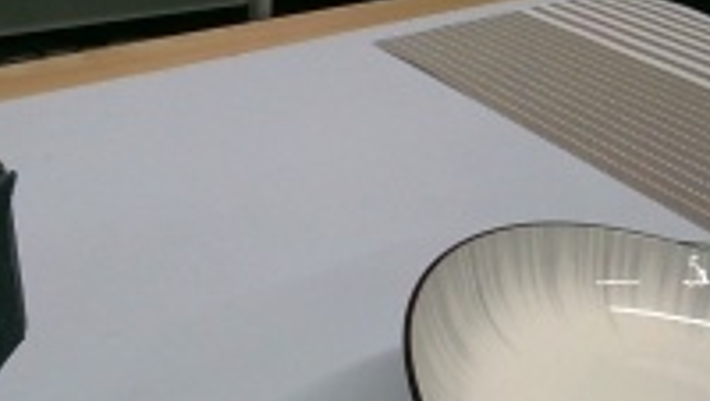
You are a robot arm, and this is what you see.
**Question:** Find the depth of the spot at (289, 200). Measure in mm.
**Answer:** Maybe 365 mm.

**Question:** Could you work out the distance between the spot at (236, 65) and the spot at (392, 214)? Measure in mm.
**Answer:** It comes to 188 mm.

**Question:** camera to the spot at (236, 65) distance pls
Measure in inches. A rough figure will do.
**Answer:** That's 19 in.

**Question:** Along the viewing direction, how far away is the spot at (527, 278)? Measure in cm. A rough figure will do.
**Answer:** The spot at (527, 278) sits about 26 cm away.

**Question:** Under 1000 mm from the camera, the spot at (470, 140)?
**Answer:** Yes

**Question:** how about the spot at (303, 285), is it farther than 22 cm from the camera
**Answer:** Yes

